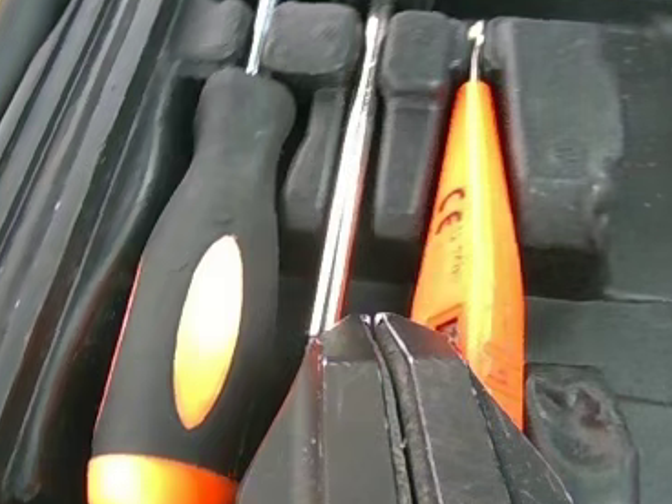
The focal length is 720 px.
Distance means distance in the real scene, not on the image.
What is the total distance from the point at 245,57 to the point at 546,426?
0.288ft

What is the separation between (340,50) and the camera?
0.137m

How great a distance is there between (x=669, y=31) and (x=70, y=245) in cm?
12.9

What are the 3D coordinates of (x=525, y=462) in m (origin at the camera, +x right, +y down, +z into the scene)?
(0.017, 0.019, 0.065)

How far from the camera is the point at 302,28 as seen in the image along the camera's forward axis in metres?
0.140

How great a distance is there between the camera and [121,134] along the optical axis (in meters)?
0.123

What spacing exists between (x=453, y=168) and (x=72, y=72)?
0.069 metres

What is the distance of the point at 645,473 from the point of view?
4.31 inches

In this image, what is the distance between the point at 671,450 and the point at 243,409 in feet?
0.218

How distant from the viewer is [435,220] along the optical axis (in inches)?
4.71

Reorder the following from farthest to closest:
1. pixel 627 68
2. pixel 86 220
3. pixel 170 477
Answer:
pixel 627 68
pixel 86 220
pixel 170 477

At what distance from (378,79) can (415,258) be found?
36mm

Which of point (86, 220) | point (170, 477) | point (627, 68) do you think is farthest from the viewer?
point (627, 68)

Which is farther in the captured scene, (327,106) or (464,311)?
(327,106)

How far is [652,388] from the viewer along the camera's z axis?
115mm

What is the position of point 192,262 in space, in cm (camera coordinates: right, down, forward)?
(-2.2, 0.2, 10.8)

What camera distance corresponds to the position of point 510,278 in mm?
106

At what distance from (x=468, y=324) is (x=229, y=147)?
52mm

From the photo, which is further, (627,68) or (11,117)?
(627,68)

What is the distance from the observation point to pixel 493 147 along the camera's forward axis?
0.124 metres

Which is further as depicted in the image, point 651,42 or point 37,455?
point 651,42

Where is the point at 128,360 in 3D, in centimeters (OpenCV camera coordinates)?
(-2.9, 1.5, 9.9)

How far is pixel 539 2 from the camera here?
0.160 m
